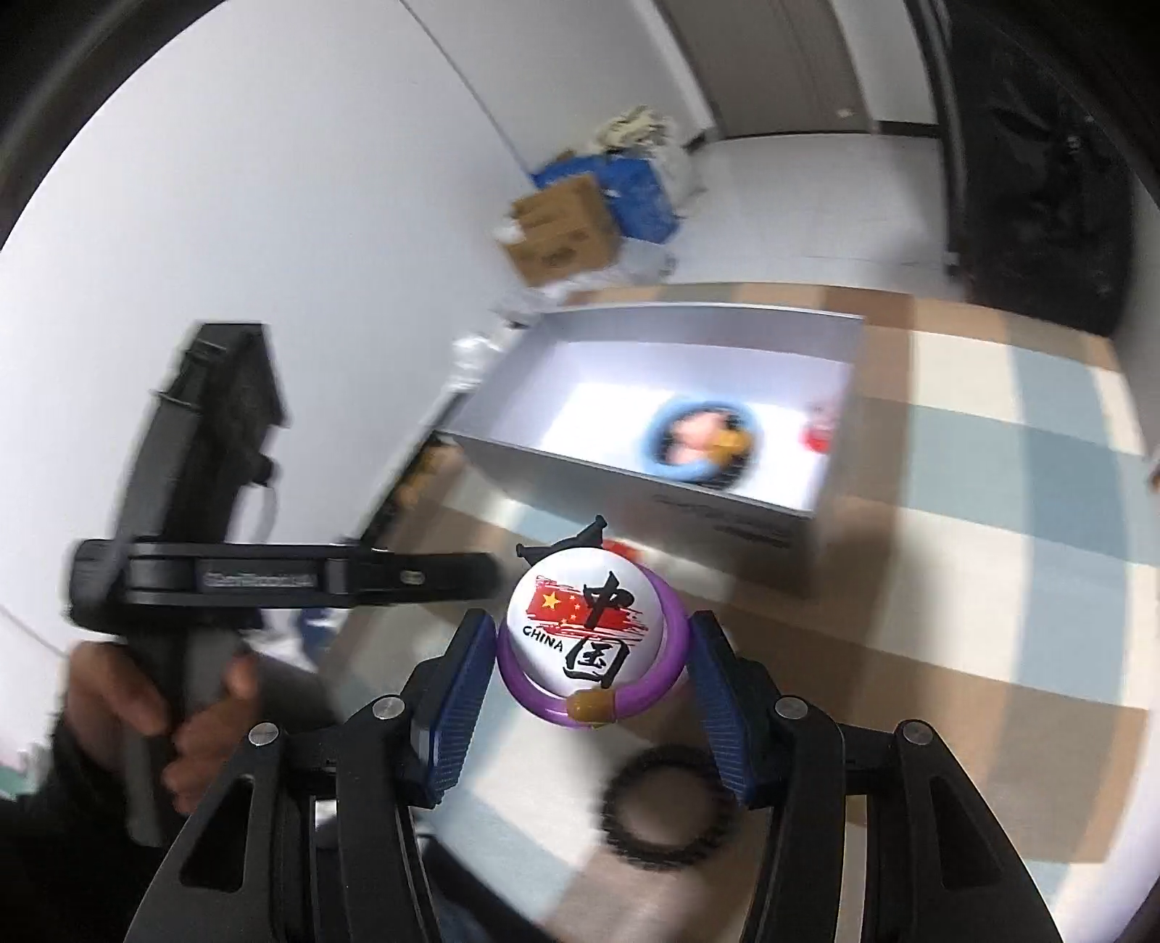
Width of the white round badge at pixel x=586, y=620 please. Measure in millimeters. 40 mm
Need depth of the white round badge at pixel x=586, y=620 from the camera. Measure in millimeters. 112 mm
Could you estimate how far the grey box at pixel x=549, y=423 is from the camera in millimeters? 273 mm
